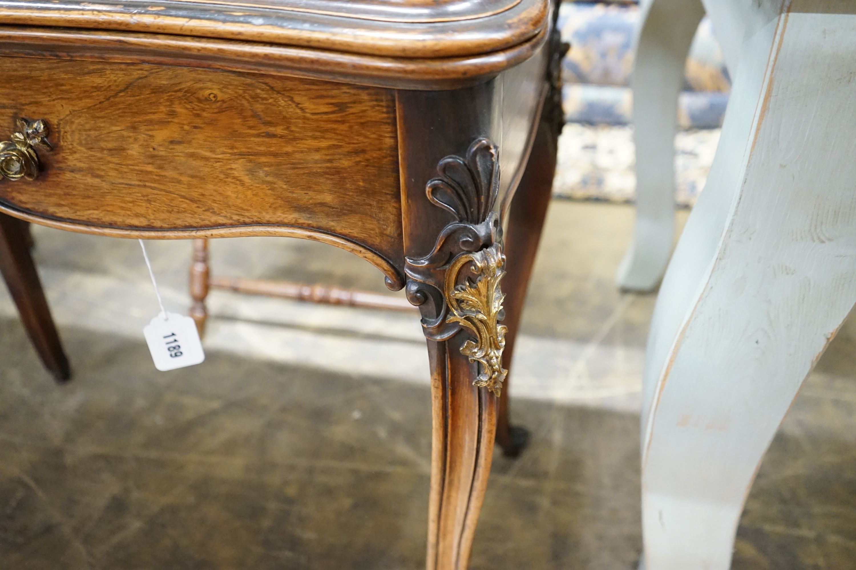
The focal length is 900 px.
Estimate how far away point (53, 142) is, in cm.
60.9
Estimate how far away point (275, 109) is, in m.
0.56
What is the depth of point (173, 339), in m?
0.78
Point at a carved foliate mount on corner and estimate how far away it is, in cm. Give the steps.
Pixel: (464, 262)
Opposite edges: (466, 151), (477, 384)
Size in the image = sqrt((477 - 466)^2 + (384 - 151)^2) = 233 px
Actual size ≈ 15.2 cm
Depth = focal length * actual size / size in the image = 900 * 15.2 / 233 = 58.7 cm
